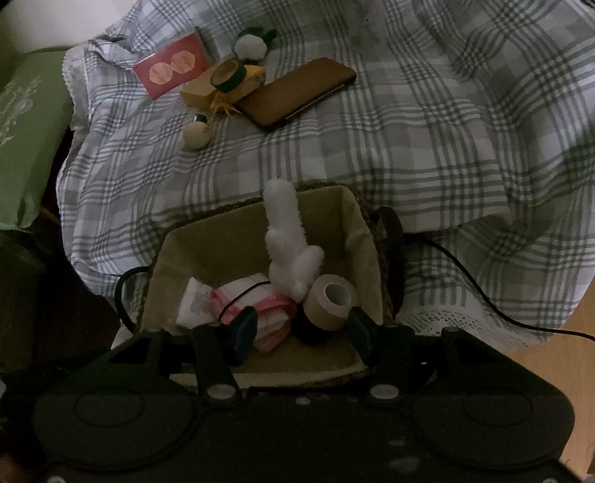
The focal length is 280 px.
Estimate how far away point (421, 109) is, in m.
0.270
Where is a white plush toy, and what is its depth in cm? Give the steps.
Location: (296, 262)
Endpoints: (288, 182), (300, 301)
Size in the image = √((300 - 288)² + (301 - 182)²) = 120 px
True size ≈ 10.9 cm
Distance = focal length × true size / size in the image = 280 × 10.9 / 120 = 25.4 cm
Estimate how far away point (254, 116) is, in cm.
31.4
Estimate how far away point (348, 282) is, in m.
0.268
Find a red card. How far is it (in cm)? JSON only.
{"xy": [182, 61], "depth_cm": 40.9}
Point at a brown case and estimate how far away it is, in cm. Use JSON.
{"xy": [277, 101], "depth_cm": 31.6}
